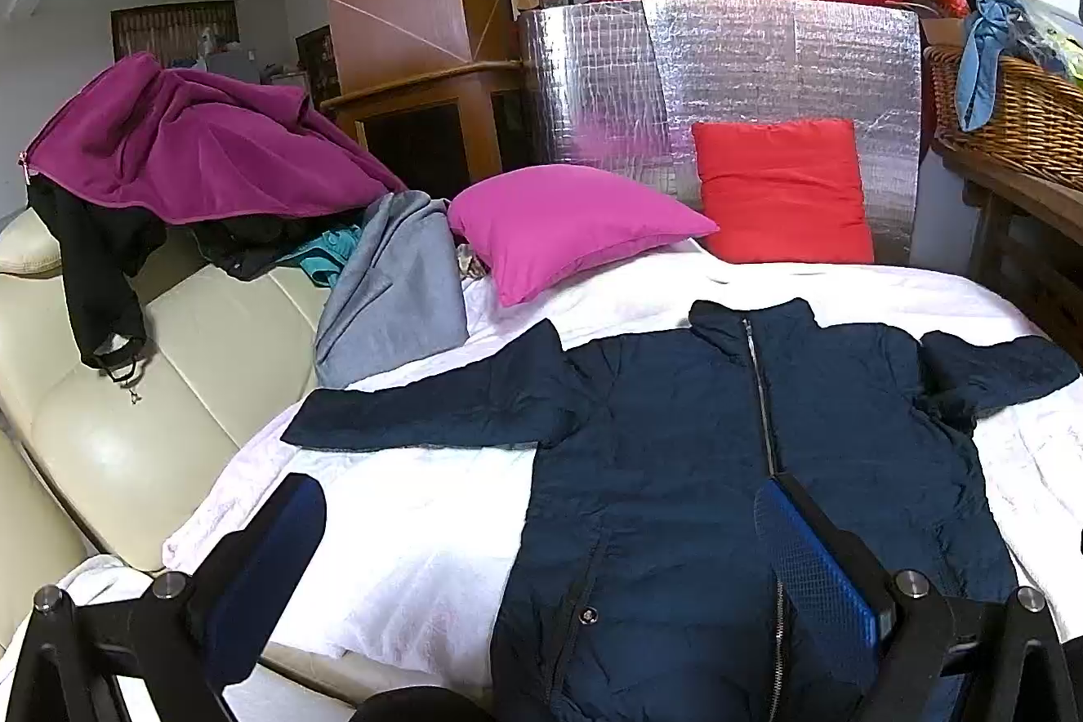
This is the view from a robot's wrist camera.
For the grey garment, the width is nine inches.
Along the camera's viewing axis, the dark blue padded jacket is twelve inches out.
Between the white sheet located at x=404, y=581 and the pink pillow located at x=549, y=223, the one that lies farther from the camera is the pink pillow.
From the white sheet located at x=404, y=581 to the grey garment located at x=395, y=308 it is nineteen inches.
